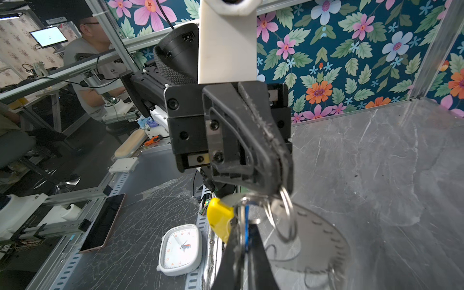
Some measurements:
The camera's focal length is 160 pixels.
Q1. Suppose a depth sensor's output is colored so far things are bright and near things are dark. Which of the square white clock or the blue tag at x=247, y=229 shows up brighter?
1. the blue tag 2. the square white clock
A1. 2

Q2. If the lens is focused on the blue tag at x=247, y=229, should I tell the photographer to turn the focus nearer or farther to sharpen the square white clock?
1. nearer 2. farther
A2. 2

